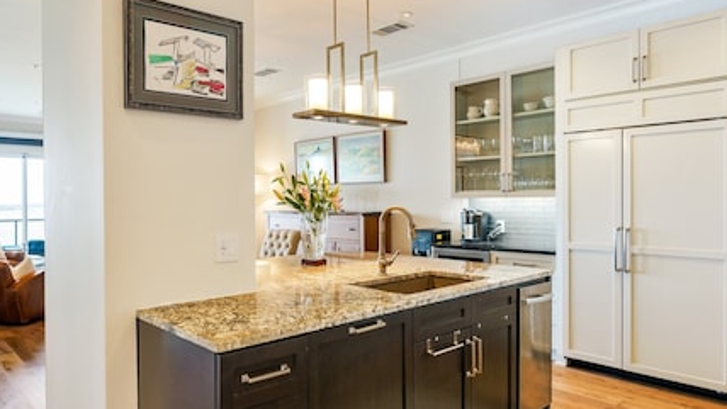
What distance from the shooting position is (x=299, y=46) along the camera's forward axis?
5079 mm

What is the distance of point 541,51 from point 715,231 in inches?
82.0

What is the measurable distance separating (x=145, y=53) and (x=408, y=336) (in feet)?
5.29

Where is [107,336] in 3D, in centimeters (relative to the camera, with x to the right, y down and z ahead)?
(-99, 51, 188)

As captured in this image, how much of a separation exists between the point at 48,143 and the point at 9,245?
798 centimetres

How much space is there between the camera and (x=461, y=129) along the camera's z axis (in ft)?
17.3

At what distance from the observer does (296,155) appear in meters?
7.15

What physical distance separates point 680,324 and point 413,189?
9.10 feet

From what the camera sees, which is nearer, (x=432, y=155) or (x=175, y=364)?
(x=175, y=364)

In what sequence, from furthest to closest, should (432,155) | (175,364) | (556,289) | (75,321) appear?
(432,155) > (556,289) > (75,321) > (175,364)

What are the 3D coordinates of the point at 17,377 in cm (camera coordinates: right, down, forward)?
(-267, 134, 370)

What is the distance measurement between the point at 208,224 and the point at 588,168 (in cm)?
312

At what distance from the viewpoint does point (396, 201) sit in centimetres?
601

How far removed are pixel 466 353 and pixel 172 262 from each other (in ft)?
4.91

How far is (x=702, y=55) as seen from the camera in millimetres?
3688

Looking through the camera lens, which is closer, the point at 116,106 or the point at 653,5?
the point at 116,106

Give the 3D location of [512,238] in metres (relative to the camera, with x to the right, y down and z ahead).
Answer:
(1.41, 0.33, 5.16)

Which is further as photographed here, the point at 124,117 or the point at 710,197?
the point at 710,197

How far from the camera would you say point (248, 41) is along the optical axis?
2326 millimetres

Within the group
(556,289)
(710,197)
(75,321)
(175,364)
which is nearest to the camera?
(175,364)

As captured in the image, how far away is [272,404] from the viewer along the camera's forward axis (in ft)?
5.59

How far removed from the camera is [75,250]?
2.10 metres

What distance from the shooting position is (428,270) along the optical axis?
3166 millimetres
